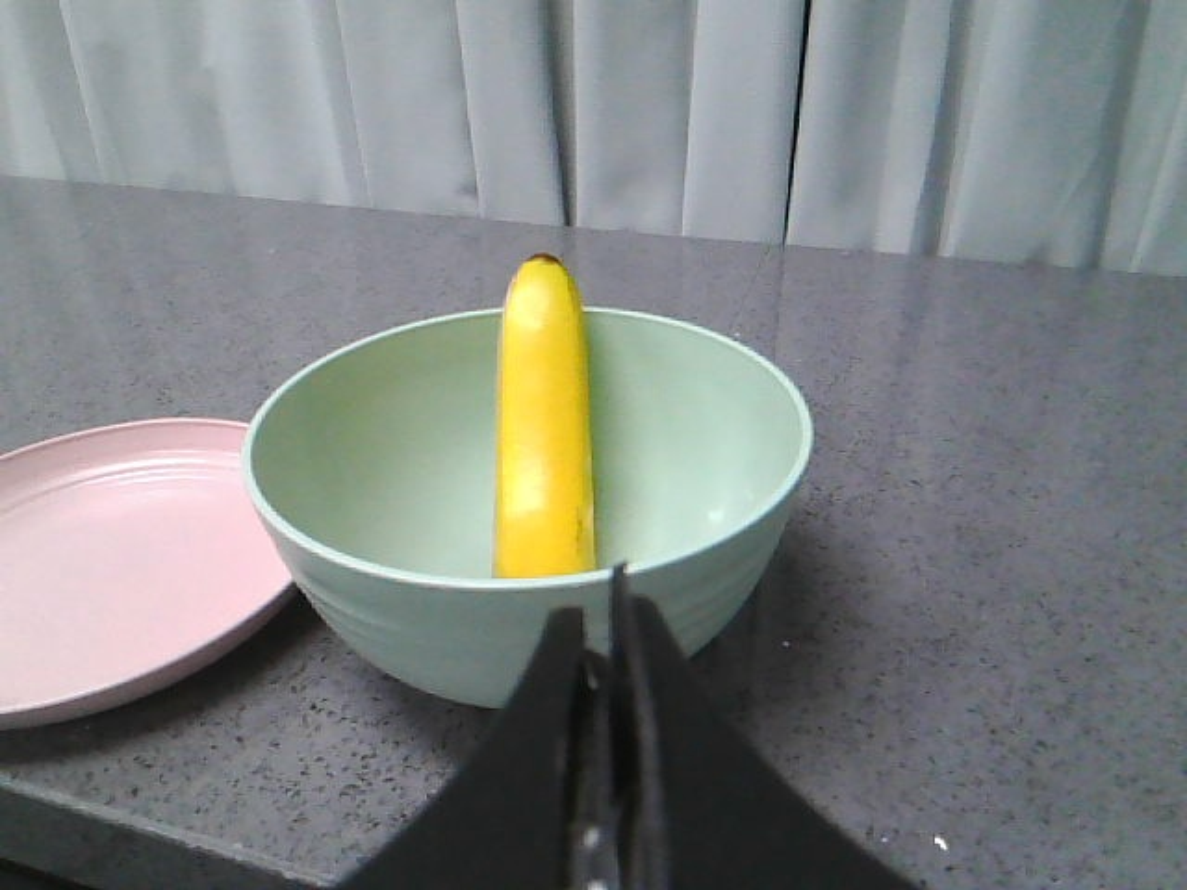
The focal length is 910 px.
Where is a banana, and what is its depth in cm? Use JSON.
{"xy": [542, 427], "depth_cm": 36.4}
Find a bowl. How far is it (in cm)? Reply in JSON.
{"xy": [368, 453], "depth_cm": 38.8}
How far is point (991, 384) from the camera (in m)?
0.558
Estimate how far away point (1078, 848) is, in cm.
28.5
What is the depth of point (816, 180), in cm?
75.5
